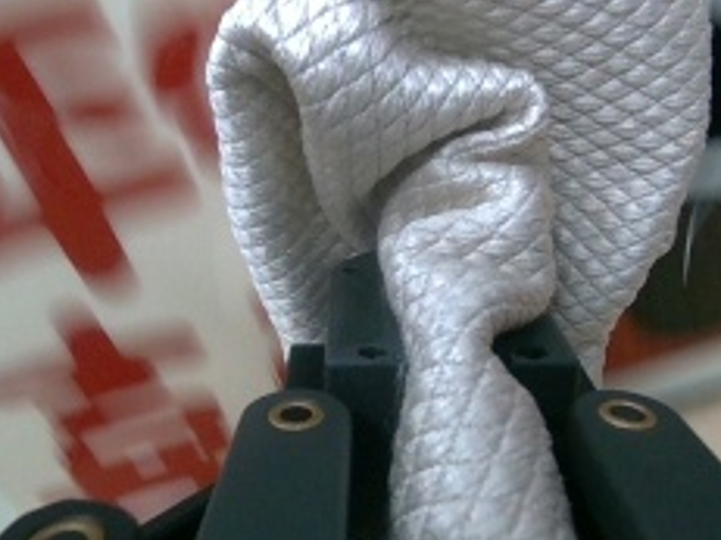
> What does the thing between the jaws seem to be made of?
It seems to be made of a soft fabric with a quilted texture.
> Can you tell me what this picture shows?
A black gripper holds a bunched, silvery-white textured cloth in front of a blurry red and white patterned background.
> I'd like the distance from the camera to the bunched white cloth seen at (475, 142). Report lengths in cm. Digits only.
8.6
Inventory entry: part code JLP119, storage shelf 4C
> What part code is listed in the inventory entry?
JLP119
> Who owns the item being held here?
The photo can't tell me that.
